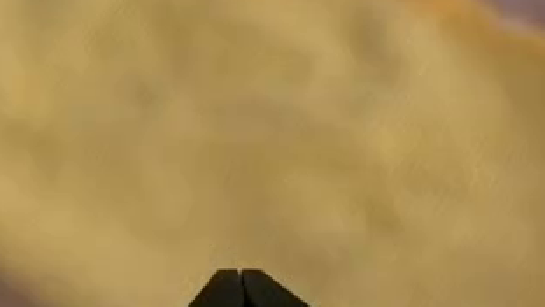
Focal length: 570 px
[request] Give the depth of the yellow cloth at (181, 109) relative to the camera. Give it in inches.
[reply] Around 6.7 in
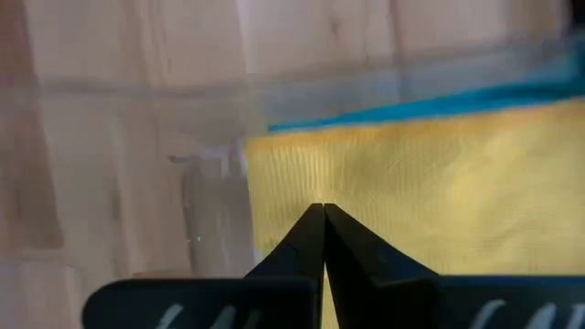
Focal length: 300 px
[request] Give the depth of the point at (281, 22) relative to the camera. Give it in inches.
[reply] Around 6.9 in
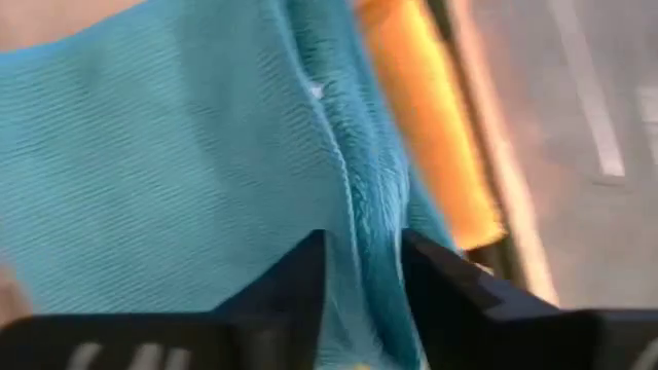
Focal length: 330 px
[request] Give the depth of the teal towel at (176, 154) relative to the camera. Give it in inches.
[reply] Around 4.6 in
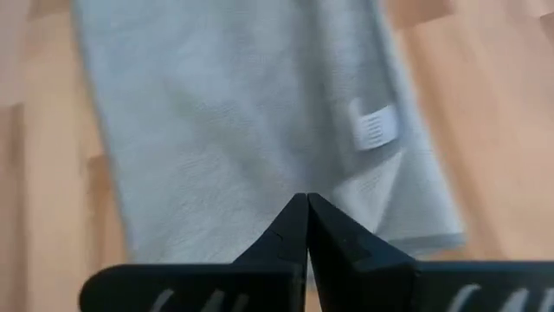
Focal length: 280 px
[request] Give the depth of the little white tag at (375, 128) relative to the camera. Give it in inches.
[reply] Around 6.7 in
